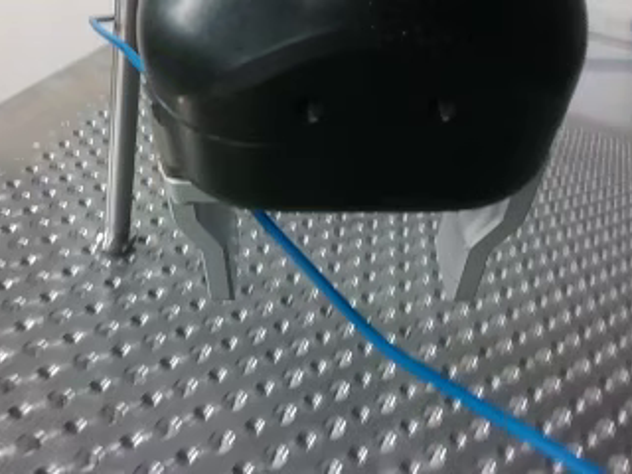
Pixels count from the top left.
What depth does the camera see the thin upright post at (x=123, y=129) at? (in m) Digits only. 0.264
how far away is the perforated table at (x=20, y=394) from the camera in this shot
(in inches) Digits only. 8.3
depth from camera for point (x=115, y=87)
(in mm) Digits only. 257
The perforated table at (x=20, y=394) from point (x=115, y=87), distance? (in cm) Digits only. 13.0
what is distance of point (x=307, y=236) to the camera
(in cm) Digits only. 34.9
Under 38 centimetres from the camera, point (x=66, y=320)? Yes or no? Yes.
